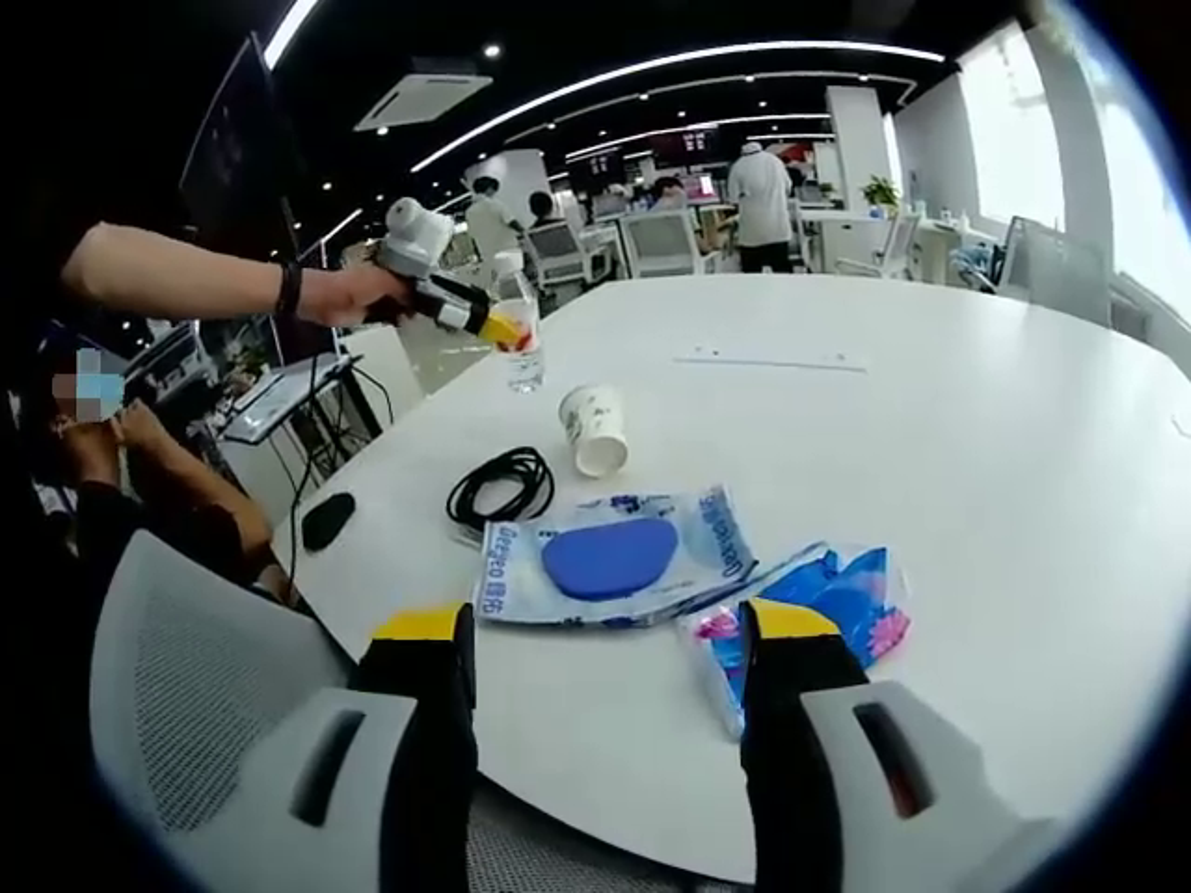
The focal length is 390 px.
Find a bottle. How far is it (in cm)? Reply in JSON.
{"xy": [514, 296], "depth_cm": 40.4}
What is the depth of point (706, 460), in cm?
37.7
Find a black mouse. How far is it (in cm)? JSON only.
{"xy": [328, 516], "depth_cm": 42.2}
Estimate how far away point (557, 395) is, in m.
0.58
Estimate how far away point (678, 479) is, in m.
0.36
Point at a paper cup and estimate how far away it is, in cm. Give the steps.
Position in the image: (588, 410)
Opposite edges: (582, 386), (611, 472)
Size in pixels = sqrt((611 - 582)^2 + (472 - 386)^2) = 91 px
Real size ≈ 9.6 cm
Depth = focal length * real size / size in pixels = 390 * 9.6 / 91 = 41.1 cm
